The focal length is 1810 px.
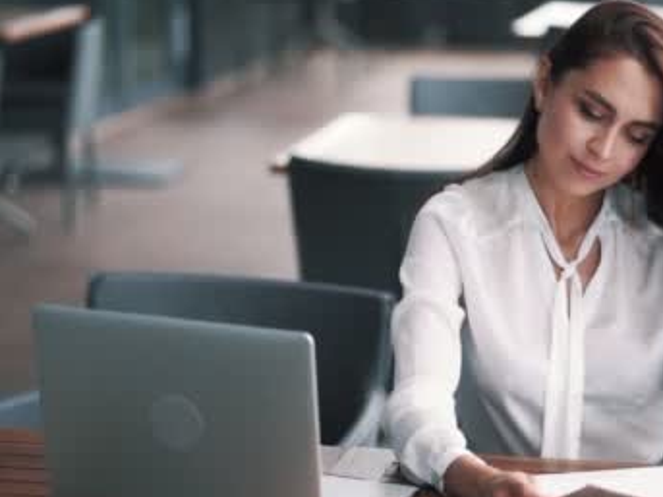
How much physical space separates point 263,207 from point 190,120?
251 centimetres

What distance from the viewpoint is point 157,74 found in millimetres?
10529

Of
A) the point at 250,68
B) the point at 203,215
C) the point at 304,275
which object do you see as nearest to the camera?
the point at 304,275

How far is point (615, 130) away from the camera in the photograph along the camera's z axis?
2239mm

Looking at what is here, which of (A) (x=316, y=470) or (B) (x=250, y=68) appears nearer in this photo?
(A) (x=316, y=470)

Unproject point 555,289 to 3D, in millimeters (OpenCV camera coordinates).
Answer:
(295, 53, 2370)

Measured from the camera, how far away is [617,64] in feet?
7.36

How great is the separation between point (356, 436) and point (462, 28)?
35.8 ft

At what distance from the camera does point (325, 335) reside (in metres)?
2.79

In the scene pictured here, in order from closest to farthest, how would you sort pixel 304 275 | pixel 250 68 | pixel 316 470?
pixel 316 470, pixel 304 275, pixel 250 68

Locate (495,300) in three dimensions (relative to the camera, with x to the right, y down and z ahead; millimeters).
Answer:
(215, 68, 2368)

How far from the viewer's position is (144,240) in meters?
6.96

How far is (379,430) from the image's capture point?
2.86m

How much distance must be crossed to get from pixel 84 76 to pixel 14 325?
1.55 m

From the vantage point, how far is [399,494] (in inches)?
81.3

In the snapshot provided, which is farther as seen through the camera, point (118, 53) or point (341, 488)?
point (118, 53)

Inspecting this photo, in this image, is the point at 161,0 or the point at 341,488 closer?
the point at 341,488

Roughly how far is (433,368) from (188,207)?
17.9 ft

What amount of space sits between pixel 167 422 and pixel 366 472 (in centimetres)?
35

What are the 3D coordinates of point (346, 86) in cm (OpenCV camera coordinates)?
(10, -102, 1140)

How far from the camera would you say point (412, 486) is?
2.10 meters

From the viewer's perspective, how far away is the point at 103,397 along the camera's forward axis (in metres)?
1.91

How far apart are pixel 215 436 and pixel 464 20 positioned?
38.1 ft
